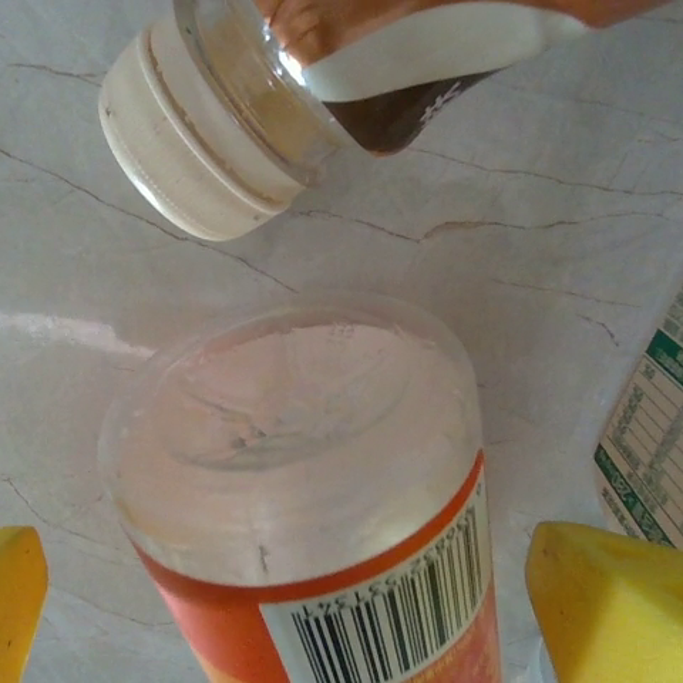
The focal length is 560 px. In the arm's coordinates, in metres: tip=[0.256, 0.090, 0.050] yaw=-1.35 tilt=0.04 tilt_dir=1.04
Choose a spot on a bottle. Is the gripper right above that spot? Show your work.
Bottle: at (336, 454)
Going straight down, the gripper lands at: (284, 554)
Offset right in the picture: about 0.008 m
Offset up in the picture: about 0.026 m
Picture right, in the arm's axes = (cos(yaw), sin(yaw)) = (cos(-1.35), sin(-1.35)) = (0.219, -0.976)
Picture up, in the arm's axes = (-sin(yaw), cos(yaw)) = (0.976, 0.219)
Move = offset right * picture right + offset up * picture up = 0.008 * (0.219, -0.976) + 0.026 * (0.976, 0.219) = (0.027, -0.002) m
Target = tip + move = (0.256, 0.090) + (0.027, -0.002) = (0.283, 0.088) m
Length of the move = sqrt(0.027^2 + (-0.002)^2) = 0.027 m
Lined up (within 0.02 m)? 0.027 >= 0.02, so no
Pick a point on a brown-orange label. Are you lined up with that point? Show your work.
Brown-orange label: at (406, 615)
Going straight down, the gripper lands at: (284, 554)
Offset right in the picture: about 0.017 m
Offset up in the picture: about 0.007 m, after correcting for the viewing angle (in raw pixels, the point is below the landing spot)
Picture right, in the arm's axes = (cos(yaw), sin(yaw)) = (cos(-1.35), sin(-1.35)) = (0.219, -0.976)
Picture up, in the arm's axes = (-sin(yaw), cos(yaw)) = (0.976, 0.219)
Move = offset right * picture right + offset up * picture up = 0.017 * (0.219, -0.976) + 0.007 * (0.976, 0.219) = (0.011, -0.015) m
Target = tip + move = (0.256, 0.090) + (0.011, -0.015) = (0.267, 0.075) m
Length of the move = sqrt(0.011^2 + (-0.015)^2) = 0.019 m
Lined up (within 0.02 m)? 0.019 < 0.02, so yes
